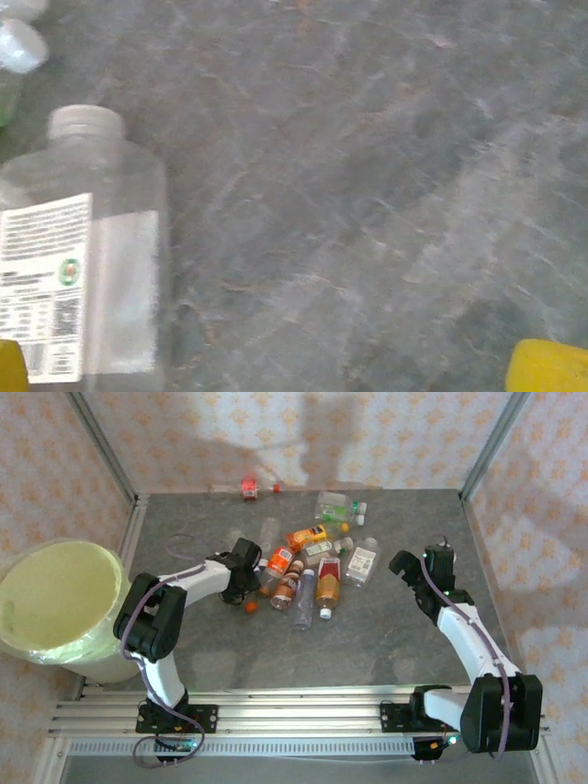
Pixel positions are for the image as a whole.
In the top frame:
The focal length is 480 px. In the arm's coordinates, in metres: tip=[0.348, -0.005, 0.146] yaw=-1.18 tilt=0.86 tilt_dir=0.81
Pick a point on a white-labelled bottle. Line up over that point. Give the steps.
White-labelled bottle: at (83, 297)
Going straight down, the gripper lands at: (395, 347)
Offset right in the image ≈ -0.122 m
Offset up in the image ≈ 0.021 m
Image right, in the arm's axes = (cos(yaw), sin(yaw)) = (cos(-1.18), sin(-1.18)) = (0.381, -0.925)
Image up, in the arm's axes = (-sin(yaw), cos(yaw)) = (0.925, 0.381)
Move = offset right * image right + offset up * image up = -0.122 * (0.381, -0.925) + 0.021 * (0.925, 0.381) = (-0.027, 0.121) m
Goal = tip + move = (0.348, -0.005) + (-0.027, 0.121) = (0.321, 0.116) m
Distance to move = sqrt((-0.027)^2 + 0.121^2) = 0.124 m
Already lined up (within 0.02 m)? 0.124 >= 0.02, so no
